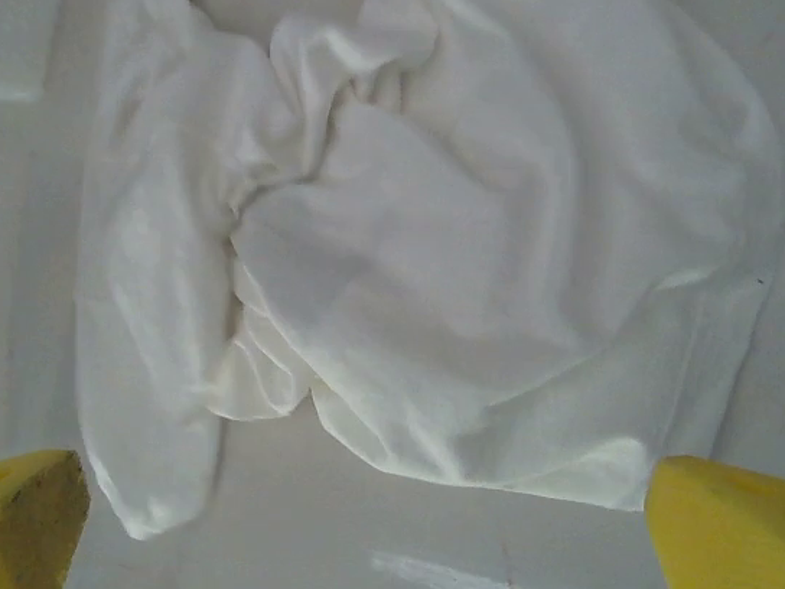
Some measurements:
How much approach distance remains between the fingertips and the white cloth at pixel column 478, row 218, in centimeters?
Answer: 18.5 centimeters.
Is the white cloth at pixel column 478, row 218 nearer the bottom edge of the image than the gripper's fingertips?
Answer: No.
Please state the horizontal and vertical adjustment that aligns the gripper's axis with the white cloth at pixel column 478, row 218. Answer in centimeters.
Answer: Right by 5.4 centimeters, down by 2.4 centimeters.
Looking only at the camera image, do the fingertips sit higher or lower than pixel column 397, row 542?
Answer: Higher.
